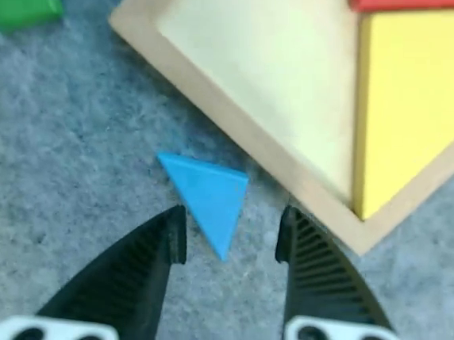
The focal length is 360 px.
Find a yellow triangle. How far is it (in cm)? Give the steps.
Location: (405, 112)
Edge pixels: (402, 187), (409, 12)
Size in the image = sqrt((409 - 402)^2 + (187 - 12)^2) = 175 px
Actual size ≈ 5.7 cm
Depth = focal length * actual size / size in the image = 360 * 5.7 / 175 = 11.7 cm
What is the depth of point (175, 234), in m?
0.11
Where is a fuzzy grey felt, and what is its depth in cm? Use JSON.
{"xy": [54, 173], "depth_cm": 14.0}
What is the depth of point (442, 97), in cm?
11.7
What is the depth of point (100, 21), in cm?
12.9
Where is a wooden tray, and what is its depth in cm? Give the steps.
Location: (253, 38)
Edge pixels: (235, 139), (353, 13)
Size in the image = sqrt((353 - 235)^2 + (139 - 13)^2) = 173 px
Actual size ≈ 5.8 cm
Depth = focal length * actual size / size in the image = 360 * 5.8 / 173 = 12.1 cm
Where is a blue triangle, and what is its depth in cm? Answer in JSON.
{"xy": [211, 189], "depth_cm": 12.9}
